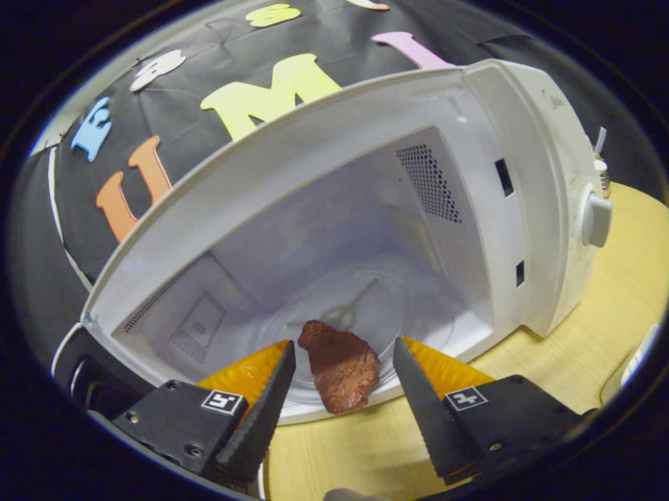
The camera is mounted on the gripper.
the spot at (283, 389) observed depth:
10.2 centimetres.
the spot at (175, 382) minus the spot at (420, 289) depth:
-17.4 centimetres.
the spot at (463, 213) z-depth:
11.3 centimetres.
